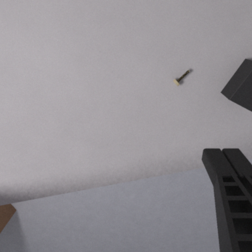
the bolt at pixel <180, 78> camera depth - 21.1 centimetres
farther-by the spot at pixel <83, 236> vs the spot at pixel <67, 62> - 153.7 centimetres
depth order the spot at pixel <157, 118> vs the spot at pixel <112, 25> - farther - the spot at pixel <157, 118>
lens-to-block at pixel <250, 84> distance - 18.5 centimetres
